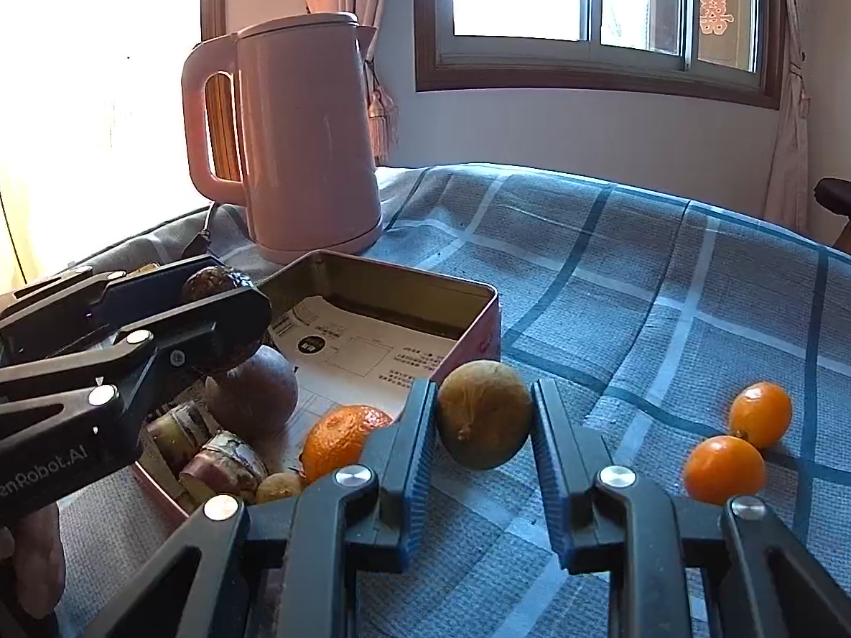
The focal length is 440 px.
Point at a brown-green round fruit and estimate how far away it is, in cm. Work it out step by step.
Pixel: (484, 414)
Endpoints: (484, 359), (484, 470)
Span in pixels = 470 − 359 = 111 px
Real span ≈ 2.9 cm
Depth = focal length × real span / span in pixels = 440 × 2.9 / 111 = 11.5 cm
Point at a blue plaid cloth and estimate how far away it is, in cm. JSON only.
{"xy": [797, 330], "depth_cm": 26.7}
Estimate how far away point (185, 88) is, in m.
0.319
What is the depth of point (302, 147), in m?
0.363
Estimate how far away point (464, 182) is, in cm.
45.1
